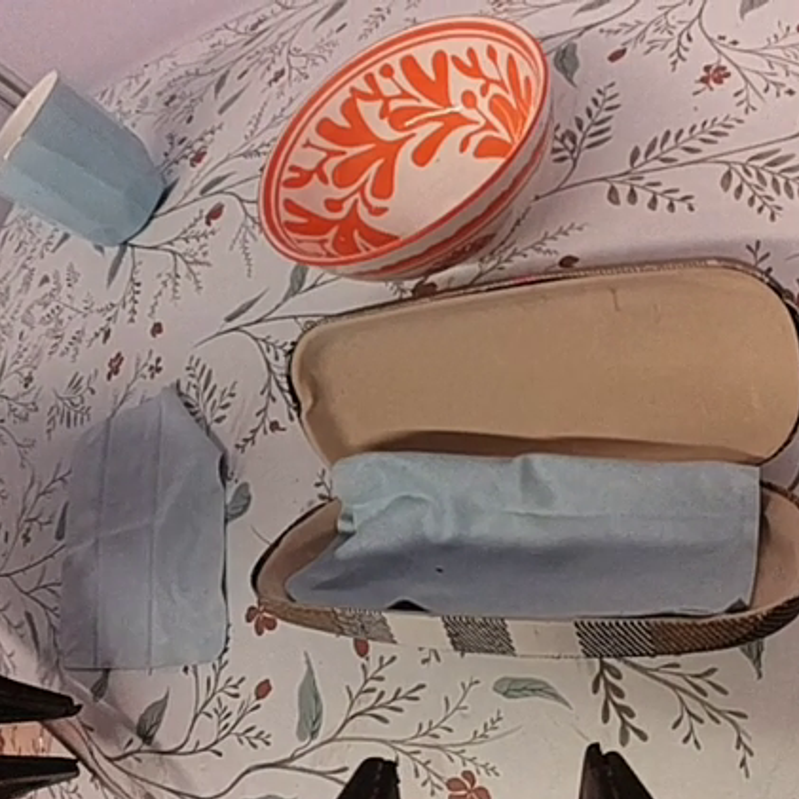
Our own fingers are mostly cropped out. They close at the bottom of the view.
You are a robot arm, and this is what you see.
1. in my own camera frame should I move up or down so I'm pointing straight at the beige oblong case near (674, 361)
Up.
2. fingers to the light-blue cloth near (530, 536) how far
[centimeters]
9.8 centimeters.
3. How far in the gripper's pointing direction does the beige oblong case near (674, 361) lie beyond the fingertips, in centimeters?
10.3 centimeters.
